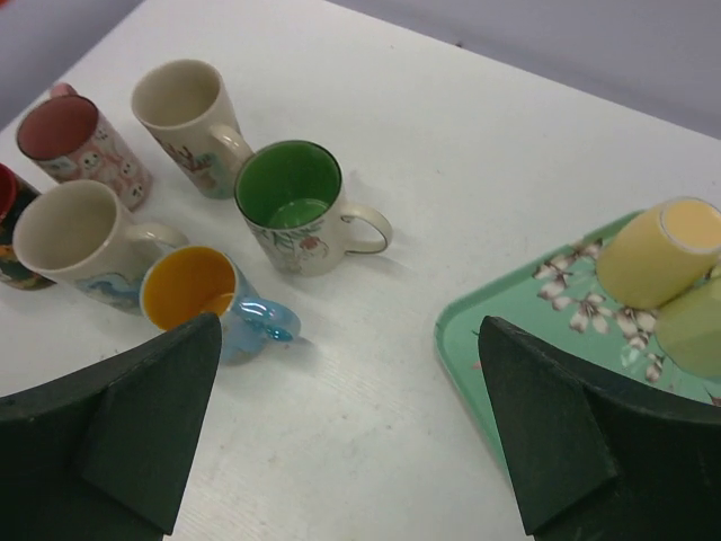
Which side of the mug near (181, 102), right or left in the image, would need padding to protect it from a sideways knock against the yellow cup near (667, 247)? right
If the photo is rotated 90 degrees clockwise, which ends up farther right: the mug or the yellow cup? the mug
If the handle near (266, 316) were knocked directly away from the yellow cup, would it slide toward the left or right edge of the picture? left
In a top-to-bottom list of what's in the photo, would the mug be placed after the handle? no
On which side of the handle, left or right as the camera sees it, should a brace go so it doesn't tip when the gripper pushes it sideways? left
